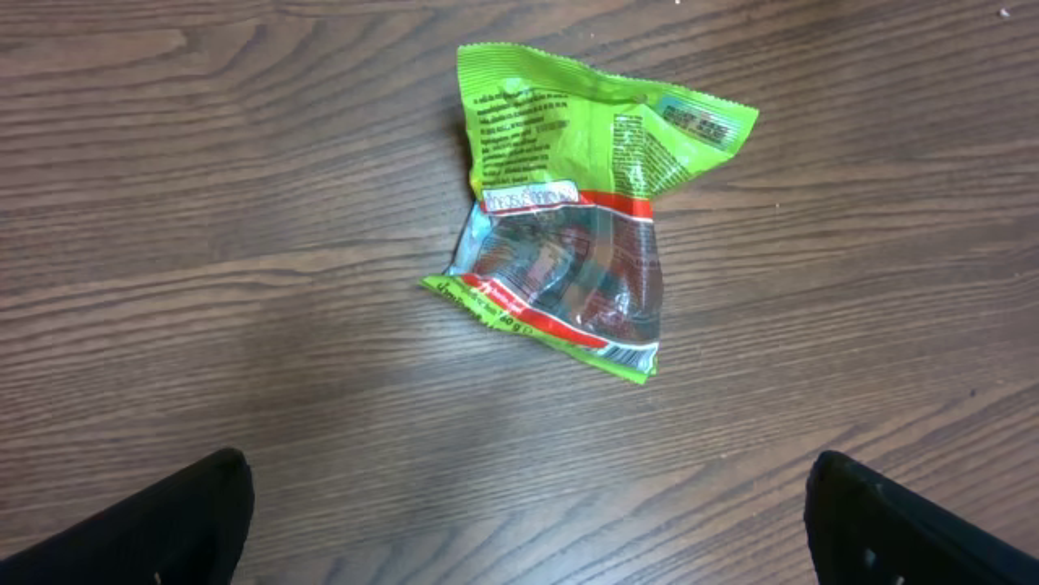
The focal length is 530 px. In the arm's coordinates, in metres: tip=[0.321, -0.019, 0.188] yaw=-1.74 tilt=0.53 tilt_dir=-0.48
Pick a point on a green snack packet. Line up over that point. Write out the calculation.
Green snack packet: at (590, 138)
Where the gripper would land: (456, 373)
Offset right in the picture ≈ 0.056 m
Offset up in the picture ≈ 0.115 m
Picture right, in the arm's axes = (cos(yaw), sin(yaw)) = (cos(-1.74), sin(-1.74)) = (-0.168, -0.986)
Picture up, in the arm's axes = (-sin(yaw), cos(yaw)) = (0.986, -0.168)
Move = offset right · picture right + offset up · picture up = 0.056 · (-0.168, -0.986) + 0.115 · (0.986, -0.168) = (0.104, -0.075) m
Target = tip + move = (0.321, -0.019) + (0.104, -0.075) = (0.425, -0.094) m
Distance to move = √(0.104² + (-0.075)²) = 0.128 m
Lined up to begin with (within 0.02 m)? 0.128 ≥ 0.02, so no
